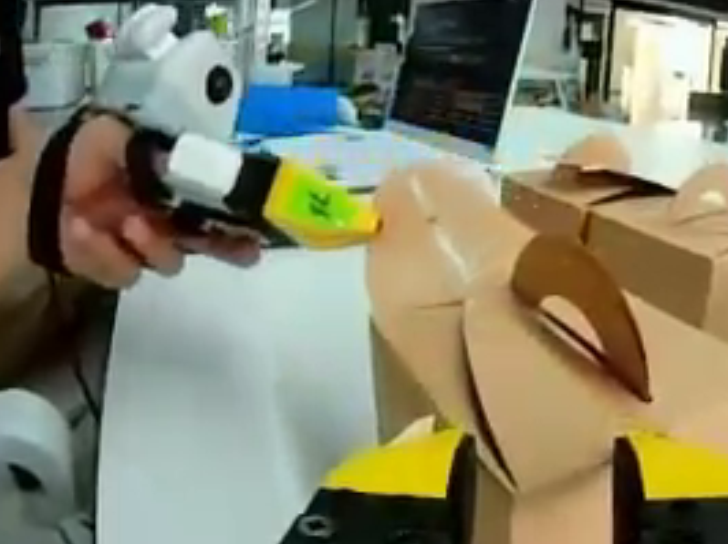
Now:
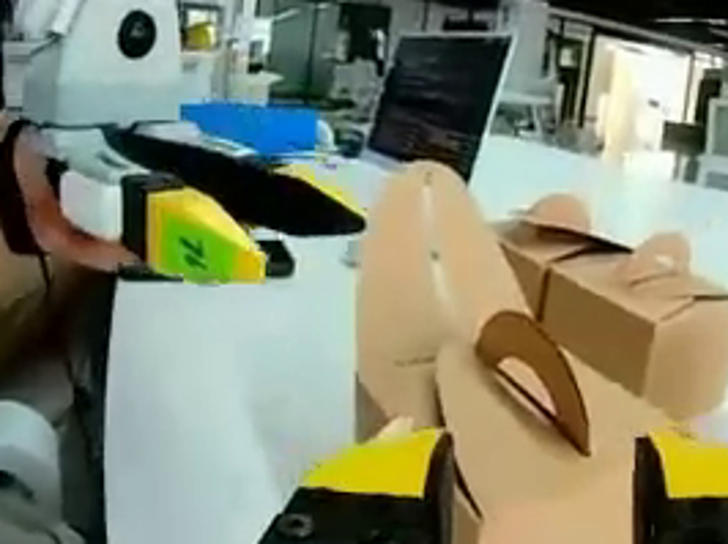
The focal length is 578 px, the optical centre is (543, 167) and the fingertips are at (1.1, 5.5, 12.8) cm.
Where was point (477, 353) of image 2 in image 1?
[513, 292]
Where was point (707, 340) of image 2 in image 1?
out of view
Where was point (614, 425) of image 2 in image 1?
[676, 366]
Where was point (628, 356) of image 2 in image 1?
[685, 293]
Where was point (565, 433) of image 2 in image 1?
[619, 377]
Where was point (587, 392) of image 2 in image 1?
[644, 329]
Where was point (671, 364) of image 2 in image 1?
out of view
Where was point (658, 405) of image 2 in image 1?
[724, 341]
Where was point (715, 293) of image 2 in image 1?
out of view
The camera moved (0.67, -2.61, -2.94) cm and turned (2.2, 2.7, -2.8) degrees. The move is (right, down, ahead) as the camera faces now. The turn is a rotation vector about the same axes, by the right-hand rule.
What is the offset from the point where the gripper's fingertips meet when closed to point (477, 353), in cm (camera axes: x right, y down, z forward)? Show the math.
Match in image 1: (513, 292)
Lens distortion: too large to triangulate
Depth: about 20.3 cm
Right of the camera: about -2.4 cm
Down from the camera: about 6.8 cm
Offset = (right, down, depth) - fingertips = (-2.4, 6.8, 20.3) - (1.1, 5.5, 12.8) = (-3.5, 1.3, 7.5) cm
Between the fingers? no
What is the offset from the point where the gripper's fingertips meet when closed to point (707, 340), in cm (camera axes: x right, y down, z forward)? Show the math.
Match in image 1: out of view, so can't triangulate
Depth: about 33.1 cm
Right of the camera: about 10.0 cm
Down from the camera: about 10.6 cm
Offset = (right, down, depth) - fingertips = (10.0, 10.6, 33.1) - (1.1, 5.5, 12.8) = (8.9, 5.1, 20.3) cm
Between the fingers? no
